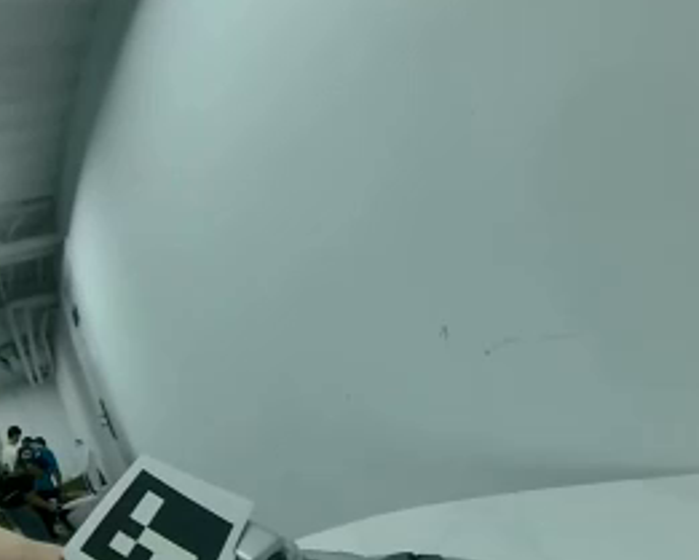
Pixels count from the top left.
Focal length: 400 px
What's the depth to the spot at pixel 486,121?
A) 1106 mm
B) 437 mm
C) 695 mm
B
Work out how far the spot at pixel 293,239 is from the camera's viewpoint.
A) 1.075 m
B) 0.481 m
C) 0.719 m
C
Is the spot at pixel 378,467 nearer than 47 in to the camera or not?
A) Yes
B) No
A
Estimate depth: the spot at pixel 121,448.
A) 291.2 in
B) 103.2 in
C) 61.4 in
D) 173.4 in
B
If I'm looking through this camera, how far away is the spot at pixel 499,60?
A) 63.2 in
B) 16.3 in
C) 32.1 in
B
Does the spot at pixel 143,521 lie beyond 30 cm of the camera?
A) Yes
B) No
B
